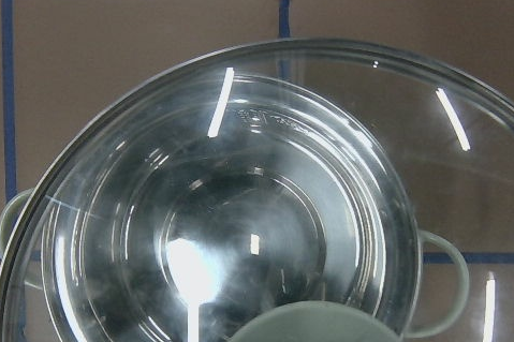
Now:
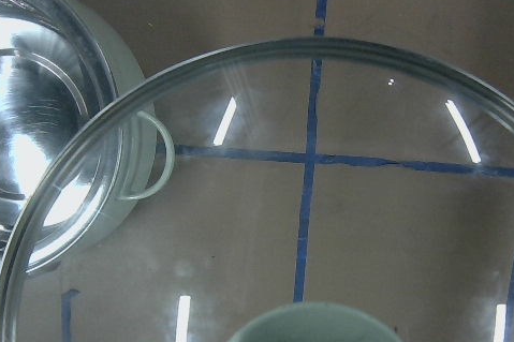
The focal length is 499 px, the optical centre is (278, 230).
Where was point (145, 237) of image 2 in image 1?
out of view
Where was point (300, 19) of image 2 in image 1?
out of view
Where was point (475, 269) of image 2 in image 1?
out of view
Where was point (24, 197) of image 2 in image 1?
hidden
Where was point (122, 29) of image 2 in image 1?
hidden
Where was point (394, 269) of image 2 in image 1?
out of view
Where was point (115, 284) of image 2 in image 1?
out of view
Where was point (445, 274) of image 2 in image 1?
out of view
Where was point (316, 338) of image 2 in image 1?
moved
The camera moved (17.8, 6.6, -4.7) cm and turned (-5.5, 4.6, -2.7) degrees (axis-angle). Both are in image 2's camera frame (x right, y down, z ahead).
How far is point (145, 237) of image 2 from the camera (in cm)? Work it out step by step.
Match in image 1: out of view, so can't triangulate
Depth: about 49.8 cm
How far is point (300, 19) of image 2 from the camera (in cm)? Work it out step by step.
Match in image 1: out of view, so can't triangulate
Depth: about 48.6 cm
